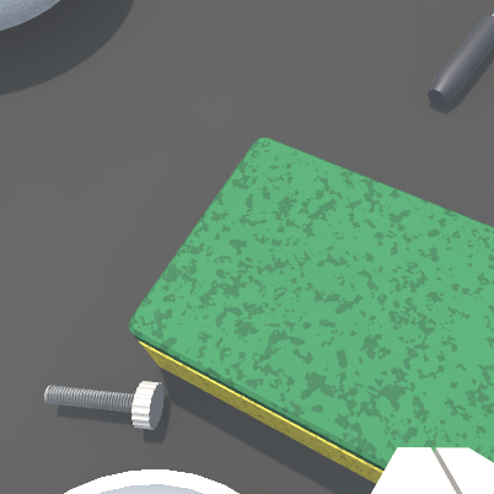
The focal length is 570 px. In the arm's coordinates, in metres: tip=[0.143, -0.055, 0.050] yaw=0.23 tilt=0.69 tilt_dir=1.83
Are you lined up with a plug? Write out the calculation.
Plug: pixel (468, 57)
Where the gripper would land, going straight down: (418, 478)
Offset right in the picture ~ 0.033 m
Offset up in the picture ~ 0.139 m
Picture right, in the arm's axes = (cos(yaw), sin(yaw)) = (cos(0.23), sin(0.23)) = (0.974, 0.228)
Picture up, in the arm's axes = (-sin(yaw), cos(yaw)) = (-0.228, 0.974)
Move = offset right * picture right + offset up * picture up = 0.033 * (0.974, 0.228) + 0.139 * (-0.228, 0.974) = (0.000, 0.143) m
Goal = tip + move = (0.143, -0.055) + (0.000, 0.143) = (0.143, 0.088) m
Length of the move = sqrt(0.000**2 + 0.143**2) = 0.143 m
Lined up (within 0.02 m)? 0.143 >= 0.02, so no
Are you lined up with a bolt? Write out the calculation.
Bolt: pixel (138, 404)
Where the gripper would land, going straight down: (418, 478)
Offset right in the picture ~ -0.066 m
Offset up in the picture ~ 0.018 m
Picture right, in the arm's axes = (cos(yaw), sin(yaw)) = (cos(0.23), sin(0.23)) = (0.974, 0.228)
Picture up, in the arm's axes = (-sin(yaw), cos(yaw)) = (-0.228, 0.974)
Move = offset right * picture right + offset up * picture up = -0.066 * (0.974, 0.228) + 0.018 * (-0.228, 0.974) = (-0.068, 0.002) m
Goal = tip + move = (0.143, -0.055) + (-0.068, 0.002) = (0.075, -0.053) m
Length of the move = sqrt((-0.068)**2 + 0.002**2) = 0.068 m
Lined up (within 0.02 m)? 0.068 >= 0.02, so no
